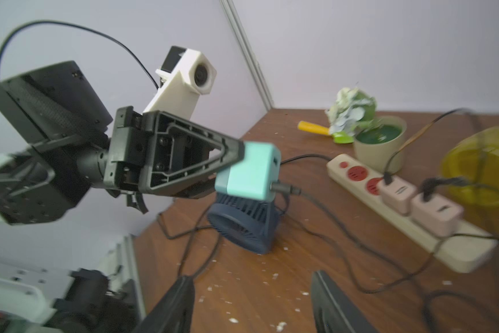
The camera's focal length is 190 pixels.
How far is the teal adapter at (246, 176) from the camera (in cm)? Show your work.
Physical size ≈ 4.2 cm
Opposite edges: (243, 197), (253, 142)
Size in the image = √((253 − 243)² + (197 − 142)²) = 56 px
Distance = focal length × physical size / size in the image = 190 × 4.2 / 56 = 14.2 cm
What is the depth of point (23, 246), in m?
0.509
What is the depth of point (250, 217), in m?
0.312
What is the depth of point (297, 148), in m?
0.554
